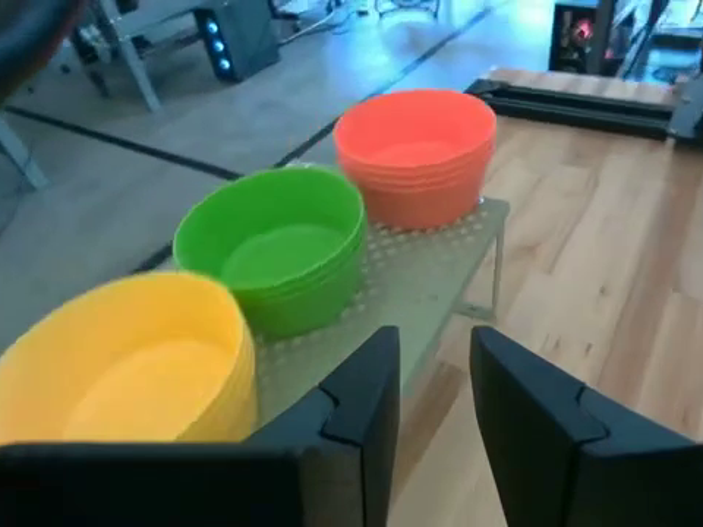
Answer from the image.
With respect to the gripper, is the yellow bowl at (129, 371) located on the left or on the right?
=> Left.
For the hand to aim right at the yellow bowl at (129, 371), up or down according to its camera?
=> Down.
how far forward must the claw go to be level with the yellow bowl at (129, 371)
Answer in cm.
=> 12.8 centimeters.
